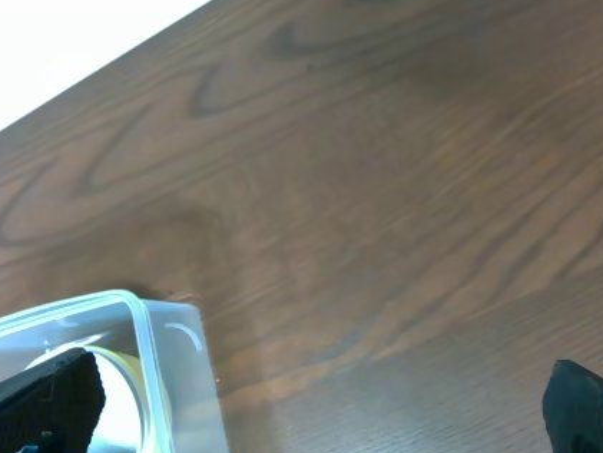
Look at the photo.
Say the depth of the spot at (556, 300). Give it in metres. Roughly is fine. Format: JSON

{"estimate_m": 0.31}

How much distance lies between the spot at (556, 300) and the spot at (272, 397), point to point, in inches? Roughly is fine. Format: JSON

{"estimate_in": 9}

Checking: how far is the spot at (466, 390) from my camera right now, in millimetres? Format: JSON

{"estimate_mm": 318}

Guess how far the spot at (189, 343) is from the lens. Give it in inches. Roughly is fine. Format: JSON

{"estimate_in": 14}

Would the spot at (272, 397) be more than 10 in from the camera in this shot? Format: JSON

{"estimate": true}

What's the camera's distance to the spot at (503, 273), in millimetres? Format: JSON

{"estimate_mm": 322}

